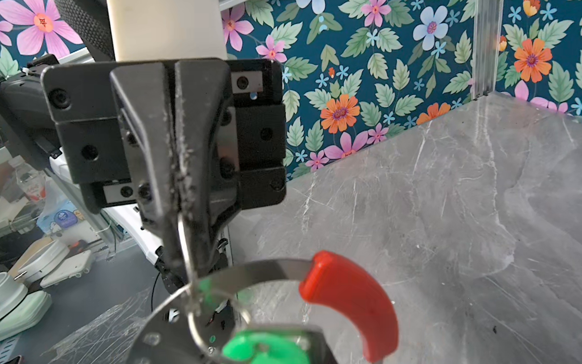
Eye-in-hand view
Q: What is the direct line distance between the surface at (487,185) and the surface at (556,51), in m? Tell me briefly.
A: The distance from the surface at (487,185) to the surface at (556,51) is 0.324 m.
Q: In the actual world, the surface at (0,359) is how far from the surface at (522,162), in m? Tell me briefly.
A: A string stretched from the surface at (0,359) to the surface at (522,162) would measure 1.034 m.
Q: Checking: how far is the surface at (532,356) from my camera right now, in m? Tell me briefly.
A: From where the picture was taken, the surface at (532,356) is about 0.343 m away.
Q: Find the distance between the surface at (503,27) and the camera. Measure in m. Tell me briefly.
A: Measured from the camera, the surface at (503,27) is 0.730 m away.
